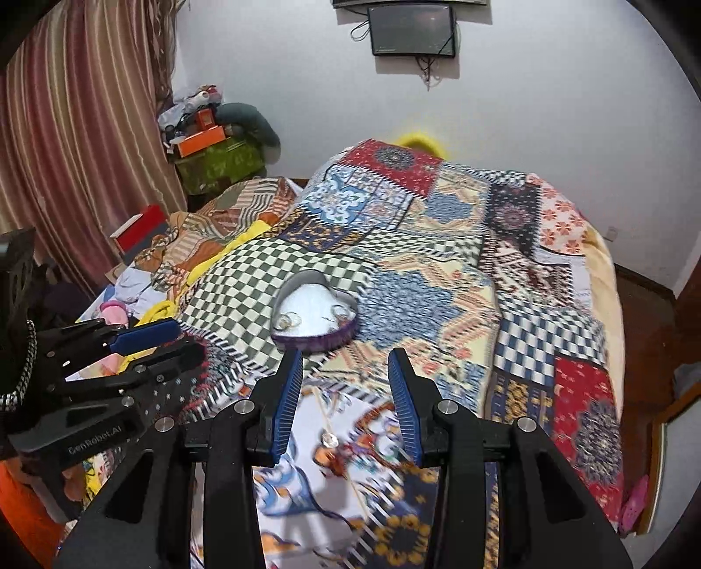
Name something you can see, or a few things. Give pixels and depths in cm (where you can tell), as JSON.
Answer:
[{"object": "clear bead", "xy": [330, 439]}, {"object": "tin", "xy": [313, 342], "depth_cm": 28.3}, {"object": "red box", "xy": [140, 228], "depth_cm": 97.3}, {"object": "curtain", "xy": [79, 131]}]

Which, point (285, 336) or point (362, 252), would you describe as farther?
point (362, 252)

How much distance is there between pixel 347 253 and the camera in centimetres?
39.9

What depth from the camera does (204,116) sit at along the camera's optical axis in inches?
45.03

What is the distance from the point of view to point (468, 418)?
0.230ft

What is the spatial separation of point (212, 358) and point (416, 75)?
141.1cm

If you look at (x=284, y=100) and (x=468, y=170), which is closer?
(x=468, y=170)

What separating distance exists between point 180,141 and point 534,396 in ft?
5.971

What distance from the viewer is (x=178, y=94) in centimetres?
136.7

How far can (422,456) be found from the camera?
6.4 centimetres

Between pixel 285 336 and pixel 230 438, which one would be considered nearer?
pixel 230 438

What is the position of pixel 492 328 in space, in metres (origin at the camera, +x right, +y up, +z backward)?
(0.164, -0.042, -0.261)

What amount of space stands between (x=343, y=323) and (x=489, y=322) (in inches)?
6.34

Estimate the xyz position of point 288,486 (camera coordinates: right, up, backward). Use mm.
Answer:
(-40, -149, -162)

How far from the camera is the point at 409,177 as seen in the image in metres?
0.632

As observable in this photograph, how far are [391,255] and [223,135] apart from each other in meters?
1.416

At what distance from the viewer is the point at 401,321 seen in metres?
0.311

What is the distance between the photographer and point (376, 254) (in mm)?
414
